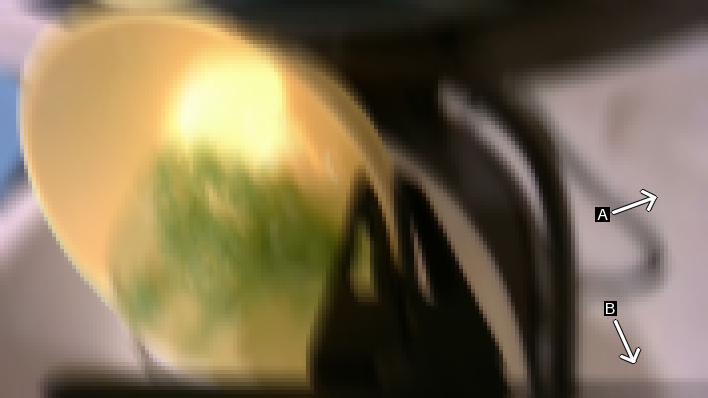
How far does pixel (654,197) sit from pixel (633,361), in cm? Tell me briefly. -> Around 13.4 cm.
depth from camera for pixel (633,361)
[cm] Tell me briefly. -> Roughly 26.2 cm.
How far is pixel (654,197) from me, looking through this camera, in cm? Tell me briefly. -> Somewhere near 29.5 cm.
